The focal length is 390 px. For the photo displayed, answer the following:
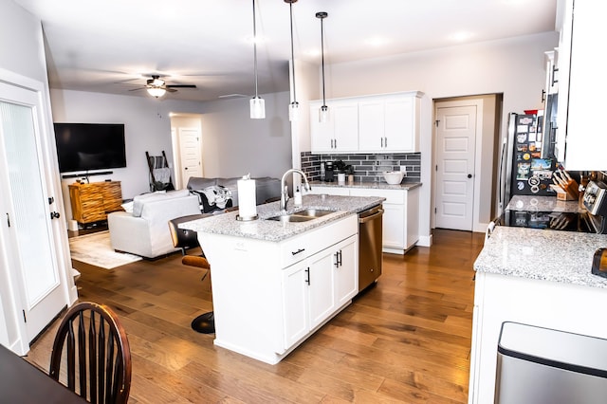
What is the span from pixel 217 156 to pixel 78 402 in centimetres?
882

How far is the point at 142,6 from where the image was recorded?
123 inches

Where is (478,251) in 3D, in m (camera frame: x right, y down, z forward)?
(2.24, 0.64, 4.98)

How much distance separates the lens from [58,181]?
3.54m

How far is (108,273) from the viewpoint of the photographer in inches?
177

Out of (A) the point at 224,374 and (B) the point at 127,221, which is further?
(B) the point at 127,221

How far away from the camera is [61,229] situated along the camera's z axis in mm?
3551

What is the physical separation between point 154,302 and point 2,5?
2584mm

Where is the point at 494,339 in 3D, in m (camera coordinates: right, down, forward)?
(0.86, 0.62, 1.75)

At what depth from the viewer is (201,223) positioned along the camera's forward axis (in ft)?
8.94

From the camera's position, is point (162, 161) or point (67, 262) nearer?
point (67, 262)

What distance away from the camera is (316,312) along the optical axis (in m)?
2.82

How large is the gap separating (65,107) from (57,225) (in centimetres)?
462

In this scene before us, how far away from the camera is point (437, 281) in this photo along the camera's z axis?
12.9ft

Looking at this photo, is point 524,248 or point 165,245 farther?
point 165,245

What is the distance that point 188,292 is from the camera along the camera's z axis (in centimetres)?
385

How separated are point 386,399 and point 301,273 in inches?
35.3

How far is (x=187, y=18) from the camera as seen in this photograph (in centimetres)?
344

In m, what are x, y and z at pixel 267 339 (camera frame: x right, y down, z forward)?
(-0.23, 0.89, 2.52)

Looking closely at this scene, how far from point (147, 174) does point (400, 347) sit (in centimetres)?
721

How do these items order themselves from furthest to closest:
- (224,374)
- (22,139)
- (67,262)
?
(67,262) > (22,139) > (224,374)

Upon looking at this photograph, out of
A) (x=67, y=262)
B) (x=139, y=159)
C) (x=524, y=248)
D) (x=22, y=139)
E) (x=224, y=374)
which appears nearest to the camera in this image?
(x=524, y=248)

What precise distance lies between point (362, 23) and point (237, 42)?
139cm
